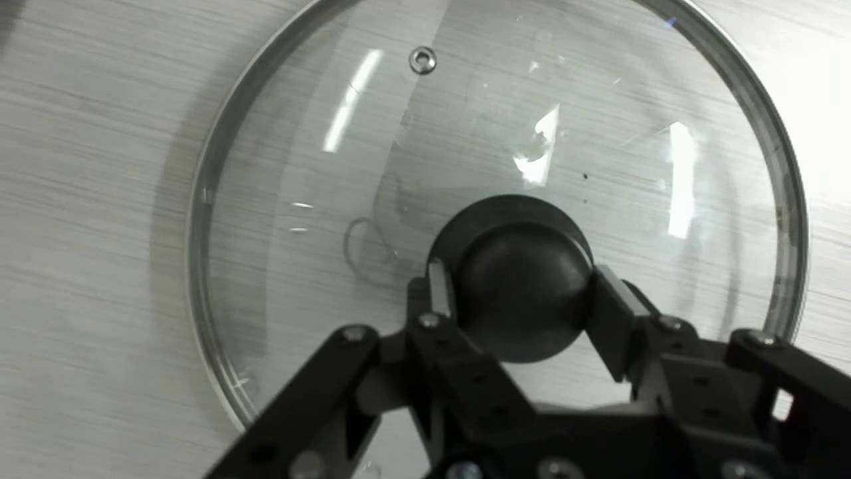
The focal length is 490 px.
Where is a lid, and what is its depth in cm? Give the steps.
Position in the image: (412, 107)
Endpoints: (187, 227), (784, 132)
Span in pixels = √((784 - 187)² + (227 - 132)²) = 605 px
Actual span ≈ 26.5 cm
Distance = focal length × actual span / span in pixels = 490 × 26.5 / 605 = 21.5 cm
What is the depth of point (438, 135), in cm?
21.9
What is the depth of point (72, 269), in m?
0.22
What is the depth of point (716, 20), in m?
0.21
